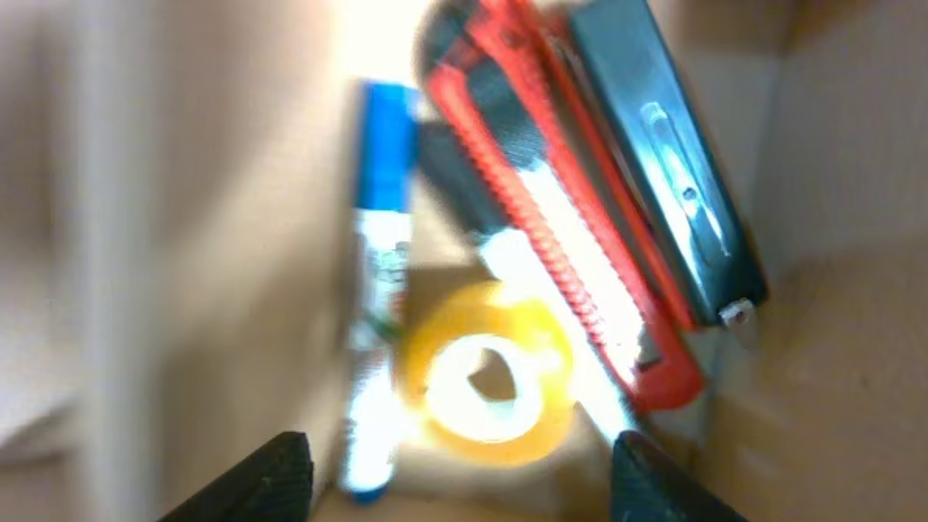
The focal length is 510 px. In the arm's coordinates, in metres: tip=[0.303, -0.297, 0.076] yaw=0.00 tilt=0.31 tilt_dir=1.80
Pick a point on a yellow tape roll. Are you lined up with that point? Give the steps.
Yellow tape roll: pixel (491, 318)
Going straight down, the gripper lands at: (464, 351)
Gap right in the picture ≈ 0.008 m
Gap up in the picture ≈ 0.011 m
Picture right, in the arm's axes = (cos(yaw), sin(yaw)) = (cos(0.00), sin(0.00)) = (1.000, 0.000)
Picture up, in the arm's axes = (-sin(yaw), cos(yaw)) = (0.000, 1.000)
Move = gap right × picture right + gap up × picture up = 0.008 × (1.000, 0.000) + 0.011 × (0.000, 1.000) = (0.008, 0.011) m
New position = tip + move = (0.303, -0.297) + (0.008, 0.011) = (0.311, -0.286) m
Length of the move = √(0.008² + 0.011²) = 0.014 m
Lined up (within 0.02 m)? 0.014 < 0.02, so yes
